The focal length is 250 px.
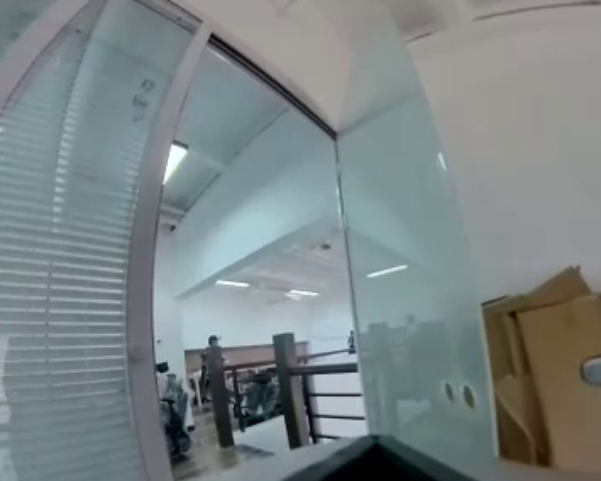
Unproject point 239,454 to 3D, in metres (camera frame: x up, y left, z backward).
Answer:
(-2.025, 0.719, -1.964)

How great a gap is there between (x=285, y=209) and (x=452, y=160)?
4.697 ft

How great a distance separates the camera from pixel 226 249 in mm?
2792

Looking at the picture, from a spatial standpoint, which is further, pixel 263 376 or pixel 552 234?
pixel 263 376

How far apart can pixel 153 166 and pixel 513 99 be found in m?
1.620

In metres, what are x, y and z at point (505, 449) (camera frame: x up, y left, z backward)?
(-0.689, -0.683, -0.488)

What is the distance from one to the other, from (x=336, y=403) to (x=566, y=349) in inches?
61.30

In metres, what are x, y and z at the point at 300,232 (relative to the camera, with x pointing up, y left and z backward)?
(0.064, 0.001, -2.169)

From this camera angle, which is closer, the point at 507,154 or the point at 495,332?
the point at 495,332

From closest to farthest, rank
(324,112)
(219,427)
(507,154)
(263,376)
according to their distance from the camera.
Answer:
(507,154), (324,112), (219,427), (263,376)

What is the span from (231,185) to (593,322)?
3218 mm

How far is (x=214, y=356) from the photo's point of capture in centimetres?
276.6

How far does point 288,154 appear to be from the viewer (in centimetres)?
248.1

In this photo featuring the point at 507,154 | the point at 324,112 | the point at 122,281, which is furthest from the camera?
the point at 324,112

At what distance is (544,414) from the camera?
0.394 meters

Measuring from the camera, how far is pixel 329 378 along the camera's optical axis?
1.681m

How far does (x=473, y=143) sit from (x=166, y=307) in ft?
12.239

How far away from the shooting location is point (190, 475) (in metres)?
1.563

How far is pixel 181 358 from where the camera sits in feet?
10.281

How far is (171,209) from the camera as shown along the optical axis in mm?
3608

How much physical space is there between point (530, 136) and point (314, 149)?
64.75 inches

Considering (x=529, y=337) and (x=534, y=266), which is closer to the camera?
(x=529, y=337)

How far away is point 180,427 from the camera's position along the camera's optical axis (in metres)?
2.044
